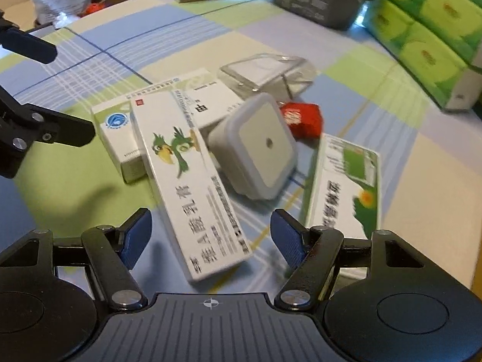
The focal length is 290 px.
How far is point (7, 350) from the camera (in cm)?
3.3
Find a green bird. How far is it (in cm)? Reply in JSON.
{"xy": [188, 183], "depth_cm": 16.9}
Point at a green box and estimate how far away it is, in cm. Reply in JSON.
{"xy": [346, 183], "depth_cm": 18.7}
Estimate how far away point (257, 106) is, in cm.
20.7
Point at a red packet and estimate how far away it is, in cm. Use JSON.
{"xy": [302, 119], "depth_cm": 24.4}
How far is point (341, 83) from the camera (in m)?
0.330
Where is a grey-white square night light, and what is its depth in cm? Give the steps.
Pixel: (257, 144)
Edges: (233, 111), (282, 189)
Apparent size = √((282 − 233)² + (189 − 111)²) = 92 px
True size ≈ 6.6 cm
Distance from the camera = focal length × true size / apparent size = 290 × 6.6 / 92 = 20.8 cm
